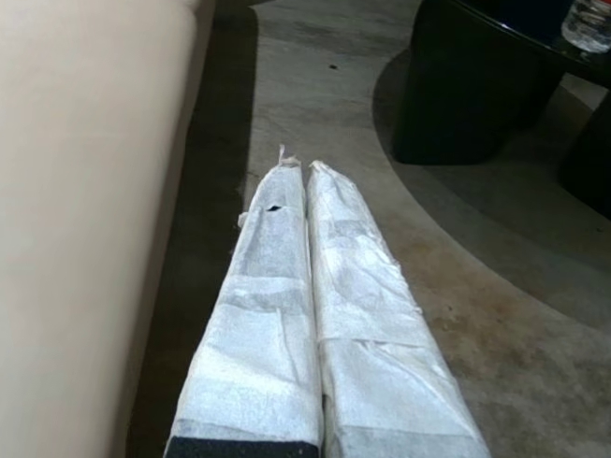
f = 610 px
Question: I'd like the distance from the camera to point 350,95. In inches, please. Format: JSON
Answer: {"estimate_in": 55.8}

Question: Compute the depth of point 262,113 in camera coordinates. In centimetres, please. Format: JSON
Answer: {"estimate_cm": 129.0}

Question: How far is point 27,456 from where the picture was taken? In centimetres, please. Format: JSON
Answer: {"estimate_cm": 28.0}

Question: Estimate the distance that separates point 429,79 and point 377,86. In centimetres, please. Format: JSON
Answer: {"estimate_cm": 36.8}

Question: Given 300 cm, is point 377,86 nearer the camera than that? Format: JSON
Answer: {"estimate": true}

